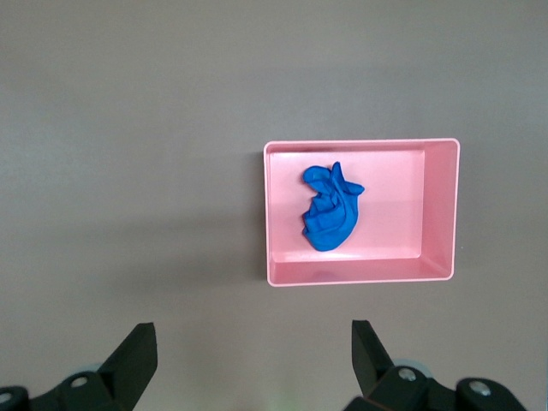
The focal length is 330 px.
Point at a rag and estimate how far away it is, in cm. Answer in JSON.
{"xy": [330, 215], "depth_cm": 60.6}
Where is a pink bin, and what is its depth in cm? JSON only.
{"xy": [441, 215], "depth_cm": 58.5}
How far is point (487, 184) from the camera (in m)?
0.644
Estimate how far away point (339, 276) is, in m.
0.586
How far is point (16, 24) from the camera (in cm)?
58.2
